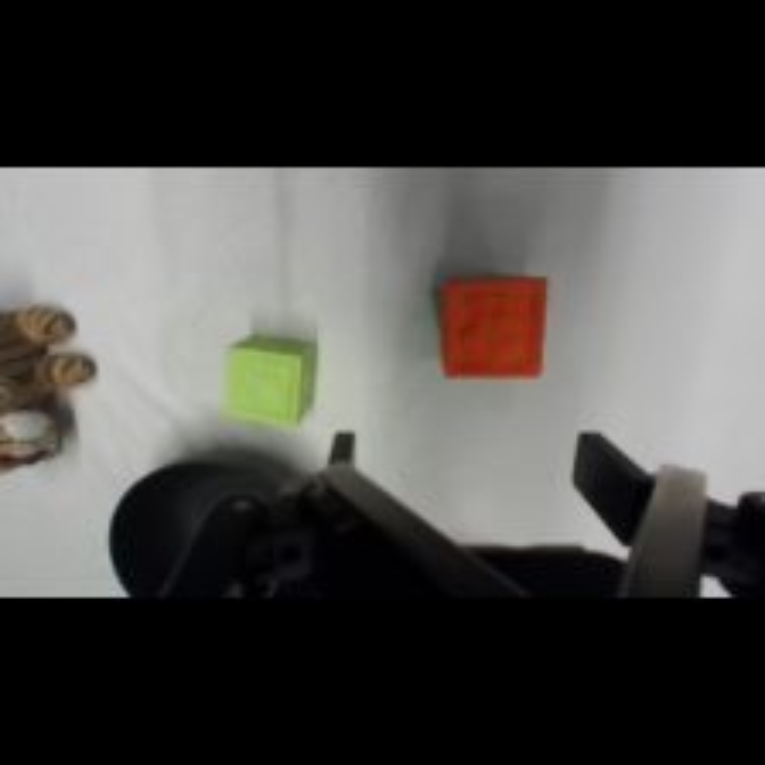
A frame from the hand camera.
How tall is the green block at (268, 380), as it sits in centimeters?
4.9 centimeters.
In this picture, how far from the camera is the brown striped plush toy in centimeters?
34.3 centimeters.
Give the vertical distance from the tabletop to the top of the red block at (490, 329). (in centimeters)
7.9 centimeters.
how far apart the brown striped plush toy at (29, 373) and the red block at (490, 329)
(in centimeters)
37.2 centimeters.
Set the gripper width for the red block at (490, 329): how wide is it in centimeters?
6.0 centimeters.
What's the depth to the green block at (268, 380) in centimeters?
30.5 centimeters.
